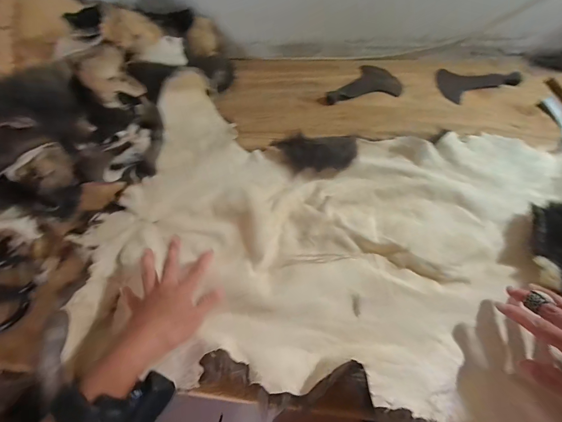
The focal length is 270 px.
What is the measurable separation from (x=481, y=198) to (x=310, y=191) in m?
0.26

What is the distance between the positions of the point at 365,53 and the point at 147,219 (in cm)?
57.4

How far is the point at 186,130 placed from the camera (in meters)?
0.53

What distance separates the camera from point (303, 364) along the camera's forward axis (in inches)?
12.57

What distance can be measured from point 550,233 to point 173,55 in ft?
2.22

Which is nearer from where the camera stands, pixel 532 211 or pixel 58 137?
pixel 532 211

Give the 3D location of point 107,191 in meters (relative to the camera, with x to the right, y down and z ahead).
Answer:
(-0.289, -0.032, 0.442)

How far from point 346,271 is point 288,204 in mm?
137

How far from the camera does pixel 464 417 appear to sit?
0.942 ft

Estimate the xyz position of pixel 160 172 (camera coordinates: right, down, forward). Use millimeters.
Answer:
(-218, -70, 481)

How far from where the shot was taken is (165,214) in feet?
1.41

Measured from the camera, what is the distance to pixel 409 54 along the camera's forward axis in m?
0.58

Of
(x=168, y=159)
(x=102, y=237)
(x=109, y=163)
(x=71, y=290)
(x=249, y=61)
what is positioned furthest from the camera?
(x=249, y=61)

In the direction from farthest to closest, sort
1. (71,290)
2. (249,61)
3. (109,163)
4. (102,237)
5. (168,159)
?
(249,61) → (168,159) → (109,163) → (102,237) → (71,290)

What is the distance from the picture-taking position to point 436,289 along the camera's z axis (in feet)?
1.15

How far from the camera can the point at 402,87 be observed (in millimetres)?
568

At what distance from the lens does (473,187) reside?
41.8cm

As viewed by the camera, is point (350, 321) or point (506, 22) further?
point (506, 22)

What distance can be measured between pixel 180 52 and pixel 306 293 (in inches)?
20.23

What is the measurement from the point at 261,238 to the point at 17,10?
2.155 feet

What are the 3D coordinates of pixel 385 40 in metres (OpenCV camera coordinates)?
(0.228, -0.372, 0.578)

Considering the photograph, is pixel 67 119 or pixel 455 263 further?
pixel 67 119

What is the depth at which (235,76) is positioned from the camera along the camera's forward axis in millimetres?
619
